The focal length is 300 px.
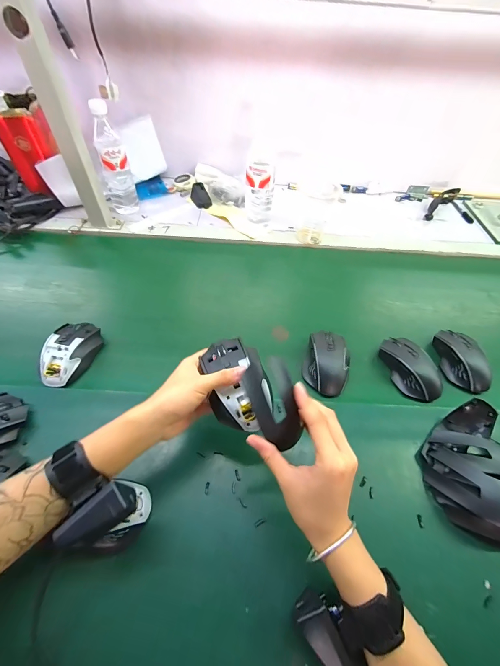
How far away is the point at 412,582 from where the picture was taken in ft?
1.072

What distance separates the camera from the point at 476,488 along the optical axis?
0.349 metres

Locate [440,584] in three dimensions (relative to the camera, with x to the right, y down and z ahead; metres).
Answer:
(0.211, 0.278, 0.328)

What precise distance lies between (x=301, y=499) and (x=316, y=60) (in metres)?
0.917

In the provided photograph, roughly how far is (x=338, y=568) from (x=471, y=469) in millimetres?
221

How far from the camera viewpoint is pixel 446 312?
601 mm

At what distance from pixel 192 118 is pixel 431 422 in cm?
87.5

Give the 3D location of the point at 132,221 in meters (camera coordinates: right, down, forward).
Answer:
(-0.290, -0.274, 0.729)

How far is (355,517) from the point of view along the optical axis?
1.188 feet

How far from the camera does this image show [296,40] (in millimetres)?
676

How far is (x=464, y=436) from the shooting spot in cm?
40.9

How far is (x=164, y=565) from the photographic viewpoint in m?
0.342

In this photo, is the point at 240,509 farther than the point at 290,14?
No

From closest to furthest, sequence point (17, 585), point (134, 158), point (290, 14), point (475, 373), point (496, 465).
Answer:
1. point (17, 585)
2. point (496, 465)
3. point (475, 373)
4. point (290, 14)
5. point (134, 158)

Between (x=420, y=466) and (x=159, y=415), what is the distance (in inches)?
13.95

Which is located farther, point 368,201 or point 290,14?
point 368,201

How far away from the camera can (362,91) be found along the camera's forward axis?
0.751m

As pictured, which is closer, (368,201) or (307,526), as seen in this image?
(307,526)

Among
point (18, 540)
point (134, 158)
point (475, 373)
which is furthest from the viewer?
point (134, 158)

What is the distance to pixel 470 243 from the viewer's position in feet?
2.411

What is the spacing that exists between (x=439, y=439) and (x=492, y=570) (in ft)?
0.483

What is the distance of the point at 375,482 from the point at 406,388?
0.169 meters

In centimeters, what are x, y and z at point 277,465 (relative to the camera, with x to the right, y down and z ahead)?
(2.7, 13.1, 29.2)
